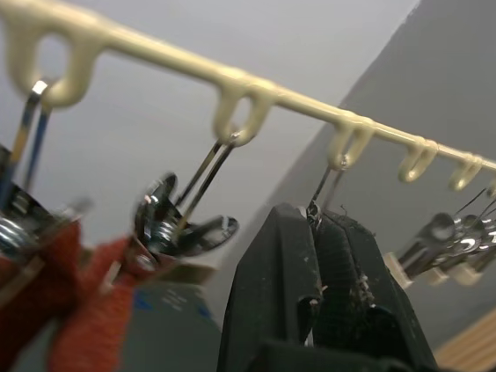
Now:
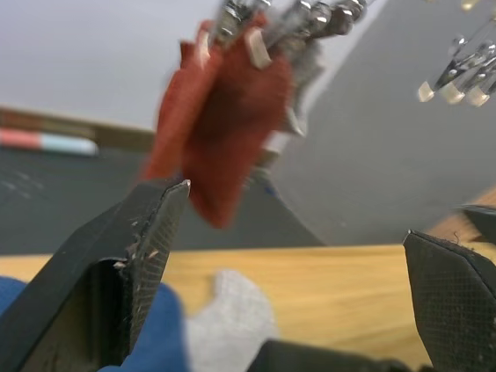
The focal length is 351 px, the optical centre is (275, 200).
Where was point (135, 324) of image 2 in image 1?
on the gripper
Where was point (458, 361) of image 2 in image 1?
on the gripper
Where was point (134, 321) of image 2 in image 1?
on the gripper
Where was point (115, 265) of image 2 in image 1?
on the gripper
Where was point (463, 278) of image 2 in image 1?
on the gripper
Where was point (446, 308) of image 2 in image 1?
on the gripper
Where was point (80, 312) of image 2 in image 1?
on the gripper
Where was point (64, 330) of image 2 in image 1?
on the gripper
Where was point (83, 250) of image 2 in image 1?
on the gripper
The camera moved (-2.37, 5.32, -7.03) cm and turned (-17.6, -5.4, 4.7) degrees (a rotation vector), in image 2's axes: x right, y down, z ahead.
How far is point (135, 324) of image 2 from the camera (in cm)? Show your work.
Match in image 1: it moves with the camera, so can't triangulate
Depth ≈ 7.0 cm
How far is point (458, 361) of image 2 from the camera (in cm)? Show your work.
Match in image 1: it moves with the camera, so can't triangulate
Depth ≈ 7.5 cm
